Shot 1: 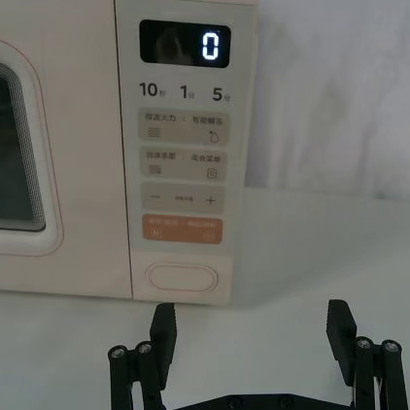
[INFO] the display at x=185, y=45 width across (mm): 26
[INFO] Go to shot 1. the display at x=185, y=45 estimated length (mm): 57
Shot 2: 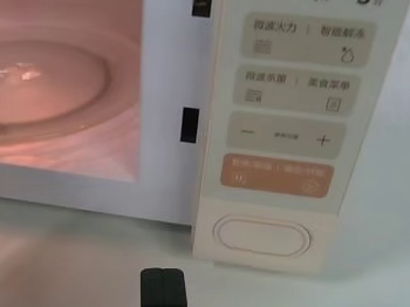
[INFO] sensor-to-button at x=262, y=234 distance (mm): 314
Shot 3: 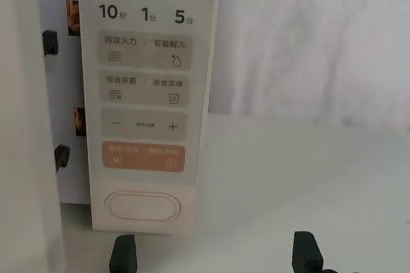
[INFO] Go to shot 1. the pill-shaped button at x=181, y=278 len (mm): 64
